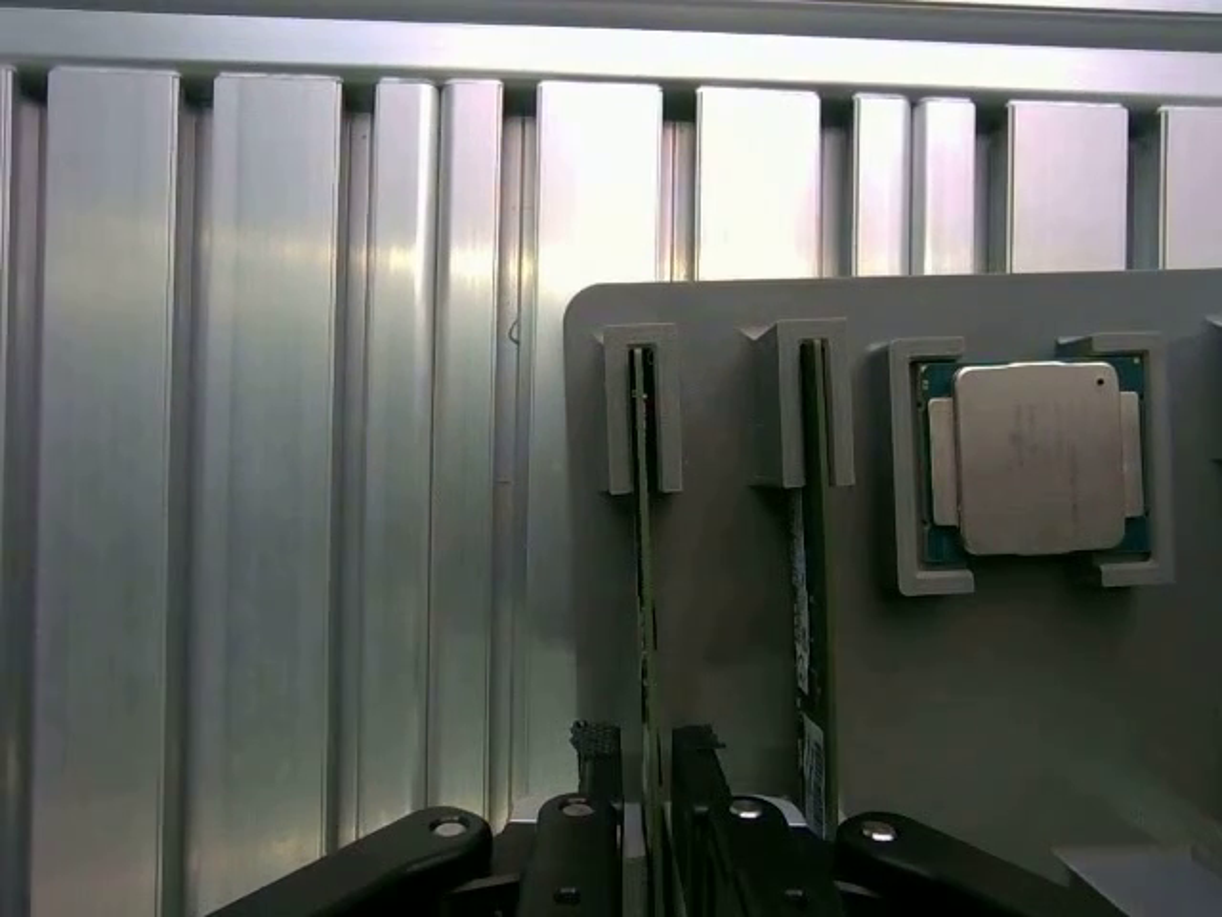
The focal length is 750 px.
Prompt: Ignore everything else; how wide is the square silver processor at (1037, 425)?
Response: ~0.039 m

